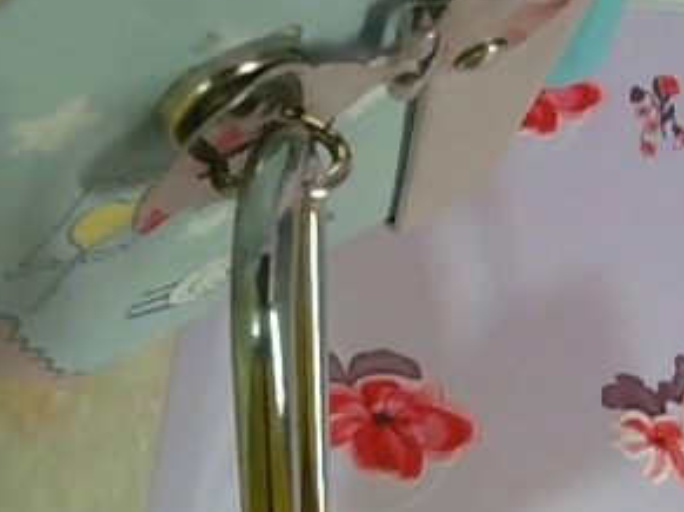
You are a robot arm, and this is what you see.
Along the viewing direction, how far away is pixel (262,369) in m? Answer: Pixel (262,369) sits about 0.072 m away.
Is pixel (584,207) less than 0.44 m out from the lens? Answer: No.
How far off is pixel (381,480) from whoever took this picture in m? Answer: Pixel (381,480) sits about 0.598 m away.
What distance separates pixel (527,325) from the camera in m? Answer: 0.641 m from the camera.
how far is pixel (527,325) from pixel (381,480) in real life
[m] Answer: About 0.147 m apart.
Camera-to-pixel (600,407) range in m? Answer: 0.621 m from the camera.
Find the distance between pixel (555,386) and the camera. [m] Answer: 0.625 m from the camera.
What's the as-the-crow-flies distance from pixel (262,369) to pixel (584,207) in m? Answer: Around 0.630 m.
